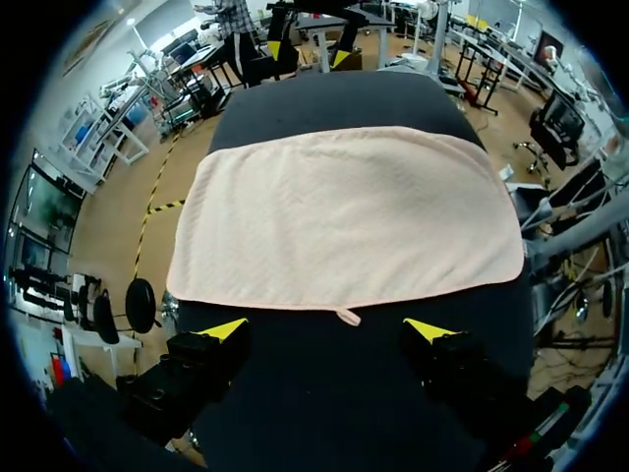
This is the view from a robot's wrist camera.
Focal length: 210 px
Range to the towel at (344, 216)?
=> 32.5 centimeters.
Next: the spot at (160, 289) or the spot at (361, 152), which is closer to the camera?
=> The spot at (361, 152).
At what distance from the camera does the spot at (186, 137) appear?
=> 158.5 centimeters.
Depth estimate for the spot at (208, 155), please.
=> 40.5 centimeters.
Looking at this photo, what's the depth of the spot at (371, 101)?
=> 41.6 centimeters.
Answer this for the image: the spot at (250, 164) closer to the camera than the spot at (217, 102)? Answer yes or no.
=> Yes.
